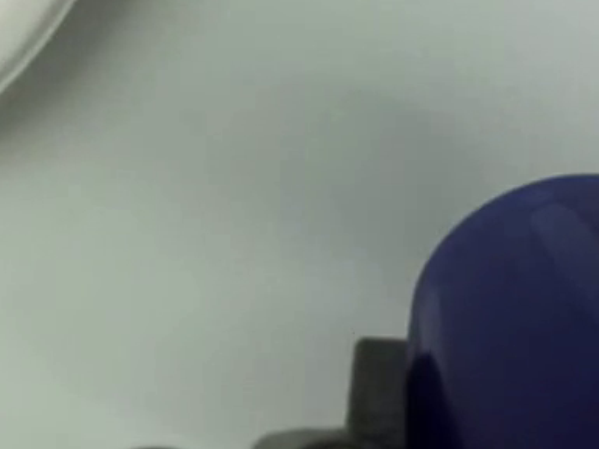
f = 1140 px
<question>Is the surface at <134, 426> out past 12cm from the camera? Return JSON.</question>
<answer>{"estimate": true}</answer>
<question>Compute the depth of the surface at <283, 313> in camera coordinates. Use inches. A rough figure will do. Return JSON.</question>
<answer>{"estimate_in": 10}</answer>
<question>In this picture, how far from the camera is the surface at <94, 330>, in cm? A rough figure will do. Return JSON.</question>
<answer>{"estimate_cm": 26}</answer>
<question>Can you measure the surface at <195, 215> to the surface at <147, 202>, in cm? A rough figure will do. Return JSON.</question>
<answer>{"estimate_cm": 1}</answer>
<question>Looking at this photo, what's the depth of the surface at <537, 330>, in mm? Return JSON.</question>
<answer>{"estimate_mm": 144}</answer>
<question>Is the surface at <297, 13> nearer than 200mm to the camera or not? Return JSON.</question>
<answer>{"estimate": false}</answer>
